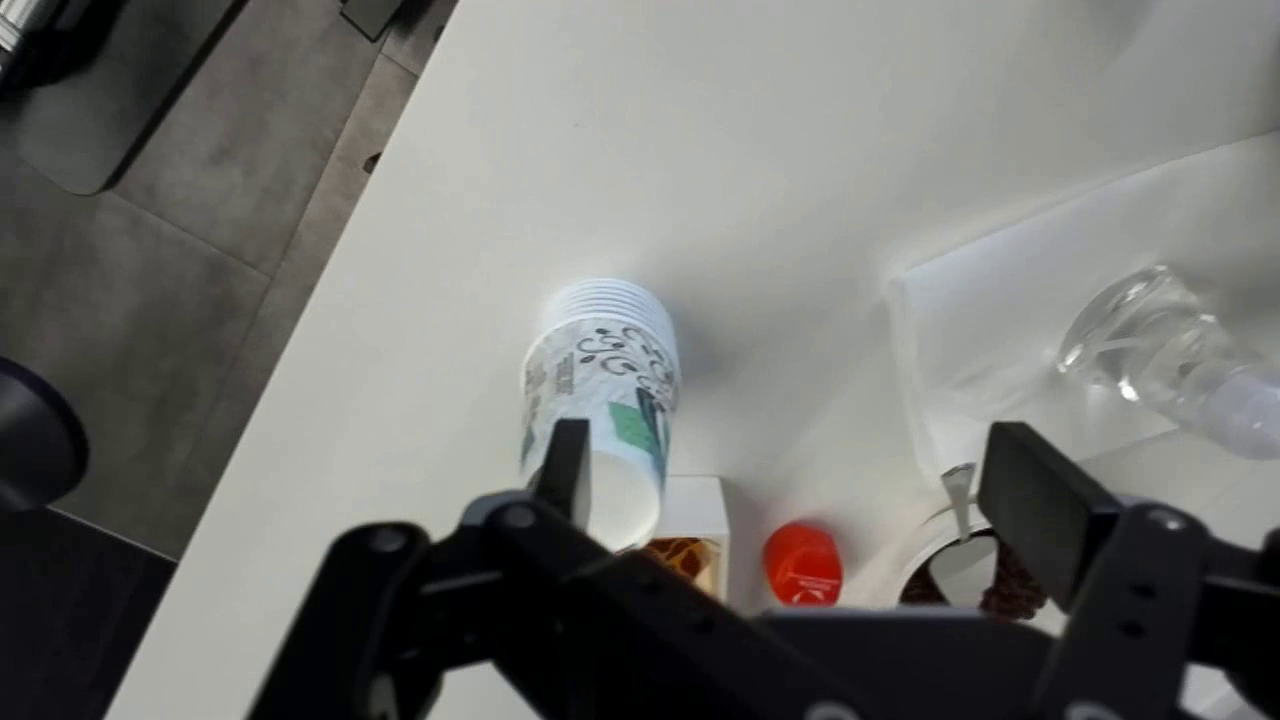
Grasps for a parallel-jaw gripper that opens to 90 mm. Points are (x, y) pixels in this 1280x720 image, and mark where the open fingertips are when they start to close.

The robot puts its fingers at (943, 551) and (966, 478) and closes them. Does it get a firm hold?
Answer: Yes

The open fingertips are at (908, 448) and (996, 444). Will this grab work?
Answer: Yes

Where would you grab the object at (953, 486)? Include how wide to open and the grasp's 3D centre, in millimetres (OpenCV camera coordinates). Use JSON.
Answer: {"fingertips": [[927, 433], [981, 431]], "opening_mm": 37, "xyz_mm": [208, 47, 493]}

